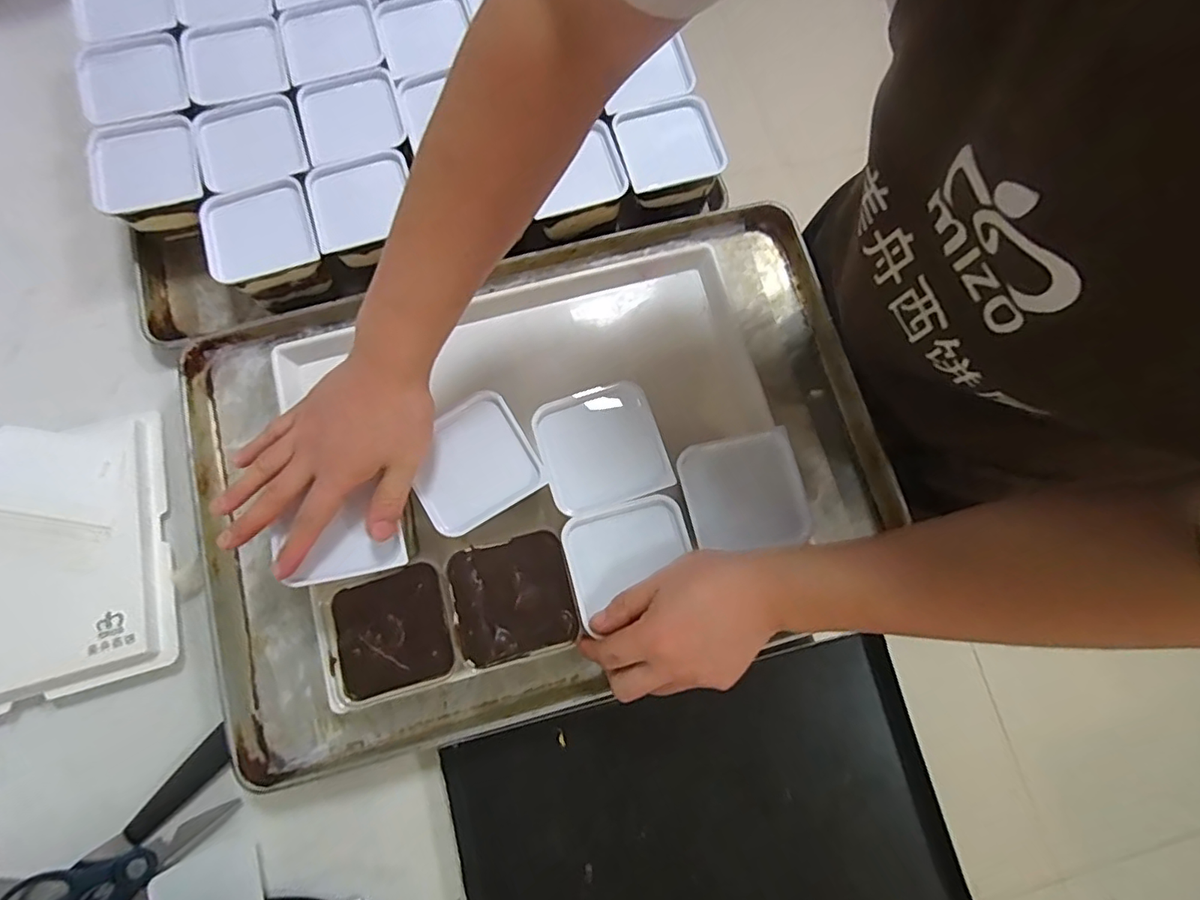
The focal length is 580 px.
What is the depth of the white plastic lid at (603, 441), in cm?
45.4
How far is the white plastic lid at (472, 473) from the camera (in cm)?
45.2
